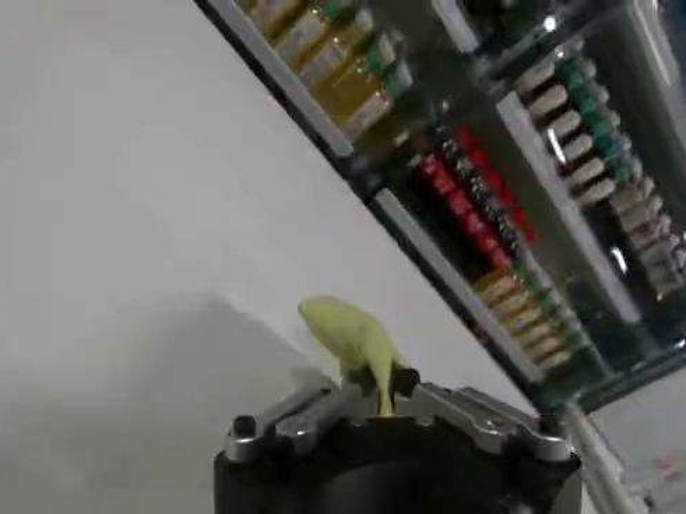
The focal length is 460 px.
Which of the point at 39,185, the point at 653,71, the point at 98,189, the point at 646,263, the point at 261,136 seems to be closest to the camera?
the point at 39,185

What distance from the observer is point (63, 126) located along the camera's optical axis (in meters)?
0.227

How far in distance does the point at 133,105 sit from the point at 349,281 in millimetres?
227

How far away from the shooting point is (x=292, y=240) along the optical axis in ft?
1.220

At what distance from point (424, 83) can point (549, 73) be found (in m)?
0.293

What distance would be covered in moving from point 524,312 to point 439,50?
2.547 feet

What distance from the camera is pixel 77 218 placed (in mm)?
202

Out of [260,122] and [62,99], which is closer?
[62,99]

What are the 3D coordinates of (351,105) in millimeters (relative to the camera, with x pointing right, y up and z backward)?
(19, 347, -1063)

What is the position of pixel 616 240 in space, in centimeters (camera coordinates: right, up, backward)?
(79.4, 4.6, -131.1)

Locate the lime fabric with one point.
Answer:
(354, 342)

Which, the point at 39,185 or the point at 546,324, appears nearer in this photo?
the point at 39,185

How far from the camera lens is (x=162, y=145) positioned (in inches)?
11.50

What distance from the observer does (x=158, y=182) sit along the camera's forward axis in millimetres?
266

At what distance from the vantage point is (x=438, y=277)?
4.906ft

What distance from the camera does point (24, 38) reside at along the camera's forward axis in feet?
0.787

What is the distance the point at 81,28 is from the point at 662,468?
58.05 inches

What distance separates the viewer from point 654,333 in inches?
53.75
